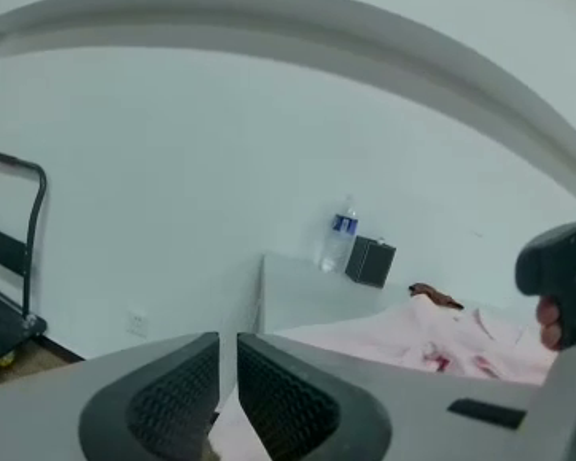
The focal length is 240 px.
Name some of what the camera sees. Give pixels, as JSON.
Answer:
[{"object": "cuff", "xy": [247, 452]}]

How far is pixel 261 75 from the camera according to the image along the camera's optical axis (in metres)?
0.625

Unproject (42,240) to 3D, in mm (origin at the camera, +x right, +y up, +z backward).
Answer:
(-918, -52, -611)

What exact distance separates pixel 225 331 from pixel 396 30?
1040 millimetres

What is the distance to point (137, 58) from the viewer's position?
0.571m

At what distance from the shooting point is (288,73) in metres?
0.632

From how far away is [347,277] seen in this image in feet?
2.169

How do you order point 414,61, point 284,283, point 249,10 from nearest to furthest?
point 284,283 → point 249,10 → point 414,61

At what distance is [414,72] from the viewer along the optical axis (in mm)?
666

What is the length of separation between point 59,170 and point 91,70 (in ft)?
1.271

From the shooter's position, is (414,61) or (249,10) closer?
(249,10)

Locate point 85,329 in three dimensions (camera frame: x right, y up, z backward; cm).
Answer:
(-75.3, -40.4, -67.4)

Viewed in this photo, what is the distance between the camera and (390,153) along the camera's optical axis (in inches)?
27.26

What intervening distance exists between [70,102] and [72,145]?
0.169 metres

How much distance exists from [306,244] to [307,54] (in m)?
0.566

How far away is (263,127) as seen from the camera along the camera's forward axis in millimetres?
646

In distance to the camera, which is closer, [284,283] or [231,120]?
[284,283]

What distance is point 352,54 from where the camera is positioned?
0.642m
